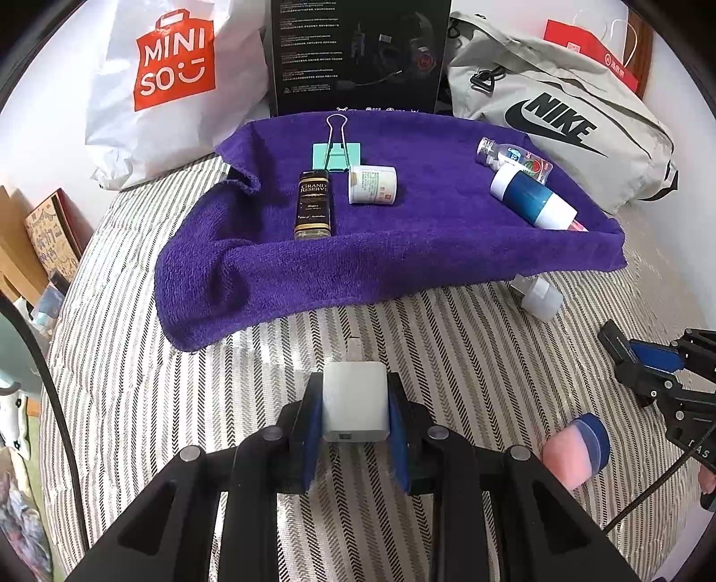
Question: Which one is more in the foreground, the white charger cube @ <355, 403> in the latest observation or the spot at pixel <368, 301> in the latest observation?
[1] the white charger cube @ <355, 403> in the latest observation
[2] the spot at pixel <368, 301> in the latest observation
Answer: [1] the white charger cube @ <355, 403> in the latest observation

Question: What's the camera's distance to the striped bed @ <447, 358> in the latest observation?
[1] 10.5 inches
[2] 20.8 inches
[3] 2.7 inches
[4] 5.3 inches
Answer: [4] 5.3 inches

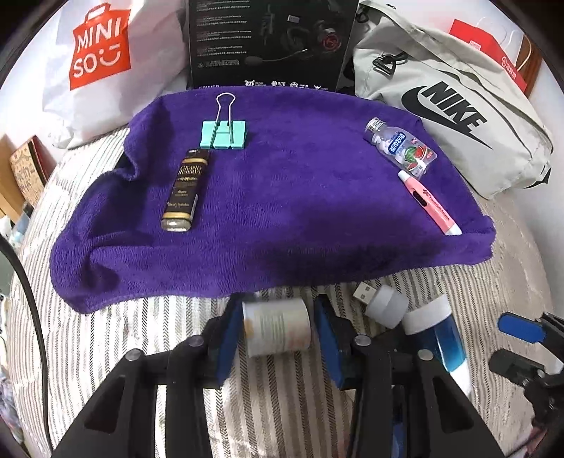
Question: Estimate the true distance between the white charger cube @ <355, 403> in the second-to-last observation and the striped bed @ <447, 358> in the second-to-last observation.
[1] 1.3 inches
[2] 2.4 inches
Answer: [2] 2.4 inches

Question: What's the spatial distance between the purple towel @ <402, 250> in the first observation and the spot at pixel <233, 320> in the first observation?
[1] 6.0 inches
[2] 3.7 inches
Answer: [2] 3.7 inches

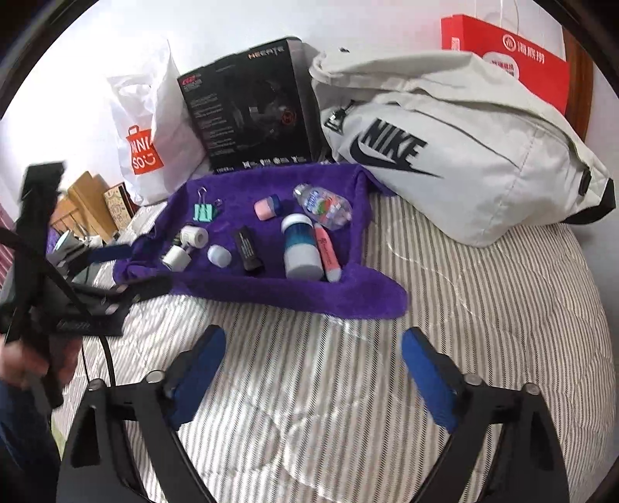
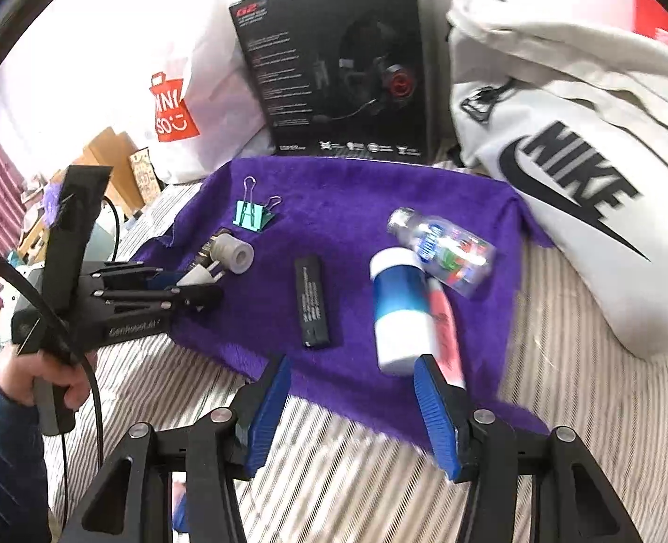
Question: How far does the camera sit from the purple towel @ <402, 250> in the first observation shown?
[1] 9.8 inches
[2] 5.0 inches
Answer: [2] 5.0 inches

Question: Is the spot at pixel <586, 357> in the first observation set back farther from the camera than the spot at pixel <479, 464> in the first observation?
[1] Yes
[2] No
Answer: [1] Yes

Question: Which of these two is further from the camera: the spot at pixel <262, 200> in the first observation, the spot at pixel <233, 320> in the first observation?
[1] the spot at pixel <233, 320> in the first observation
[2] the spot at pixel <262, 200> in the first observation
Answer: [2] the spot at pixel <262, 200> in the first observation

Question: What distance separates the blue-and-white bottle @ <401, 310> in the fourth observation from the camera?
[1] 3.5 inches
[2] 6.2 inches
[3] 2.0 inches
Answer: [2] 6.2 inches

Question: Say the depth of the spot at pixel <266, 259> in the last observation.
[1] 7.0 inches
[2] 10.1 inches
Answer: [2] 10.1 inches

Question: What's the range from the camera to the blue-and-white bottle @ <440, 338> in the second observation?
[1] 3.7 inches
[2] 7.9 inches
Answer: [1] 3.7 inches

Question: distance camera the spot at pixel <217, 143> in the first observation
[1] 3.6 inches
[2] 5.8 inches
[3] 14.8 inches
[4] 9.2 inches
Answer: [4] 9.2 inches

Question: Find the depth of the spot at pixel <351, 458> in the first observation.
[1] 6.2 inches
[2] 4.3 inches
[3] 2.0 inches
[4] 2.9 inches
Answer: [2] 4.3 inches

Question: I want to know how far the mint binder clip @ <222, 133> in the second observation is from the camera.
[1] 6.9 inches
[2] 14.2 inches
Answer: [1] 6.9 inches

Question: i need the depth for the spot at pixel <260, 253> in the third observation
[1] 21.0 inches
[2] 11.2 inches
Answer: [2] 11.2 inches

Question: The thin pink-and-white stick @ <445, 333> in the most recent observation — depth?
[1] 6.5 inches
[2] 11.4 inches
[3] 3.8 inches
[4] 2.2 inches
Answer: [1] 6.5 inches

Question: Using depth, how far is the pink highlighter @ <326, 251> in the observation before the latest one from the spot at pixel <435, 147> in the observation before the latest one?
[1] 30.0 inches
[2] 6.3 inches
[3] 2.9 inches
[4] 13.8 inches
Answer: [2] 6.3 inches

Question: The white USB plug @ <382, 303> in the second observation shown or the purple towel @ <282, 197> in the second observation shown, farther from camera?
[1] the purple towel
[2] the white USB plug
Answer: [1] the purple towel

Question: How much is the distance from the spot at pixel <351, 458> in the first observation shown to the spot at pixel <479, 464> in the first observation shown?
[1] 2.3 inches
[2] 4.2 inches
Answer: [1] 2.3 inches

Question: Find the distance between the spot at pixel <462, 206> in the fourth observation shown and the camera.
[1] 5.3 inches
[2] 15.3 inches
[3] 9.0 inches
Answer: [3] 9.0 inches

